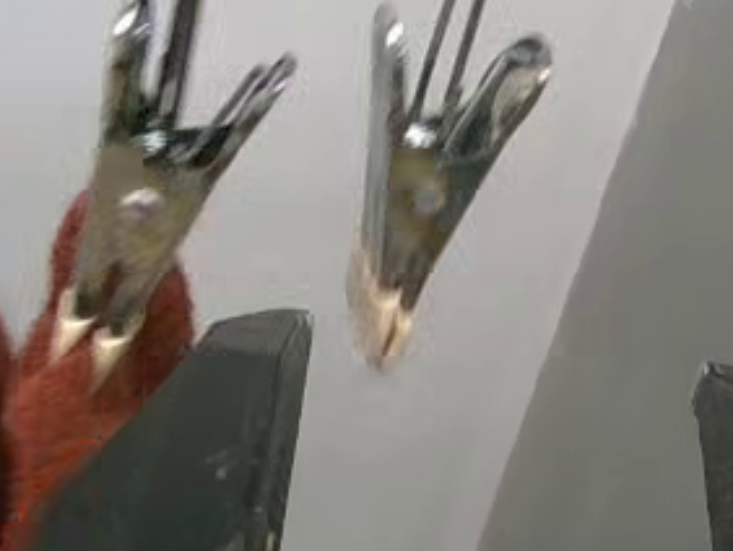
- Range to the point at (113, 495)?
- 71mm
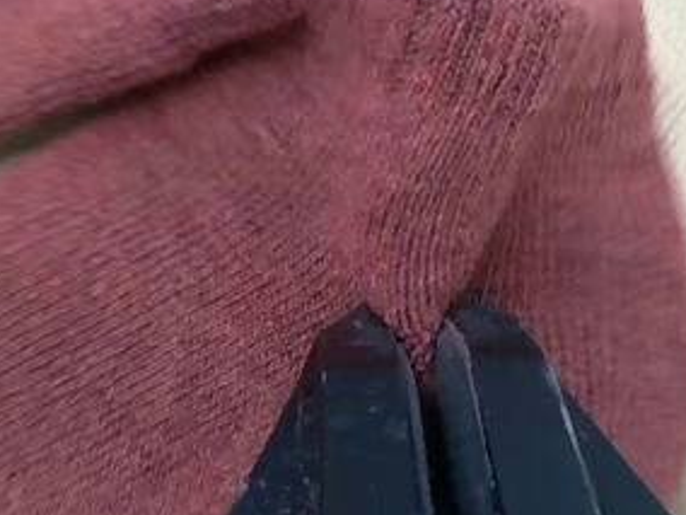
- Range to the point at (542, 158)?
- 104mm
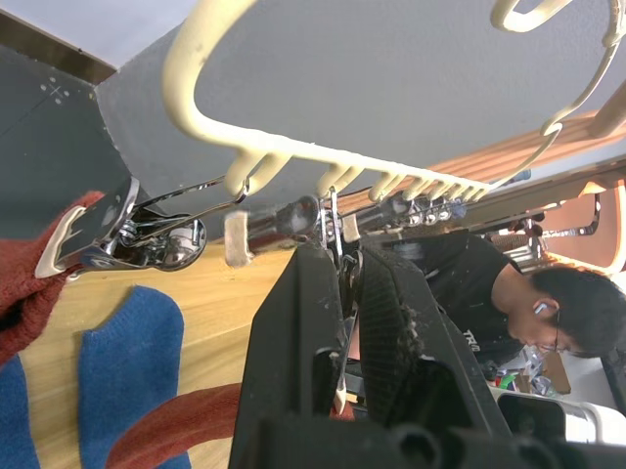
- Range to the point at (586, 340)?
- 785mm
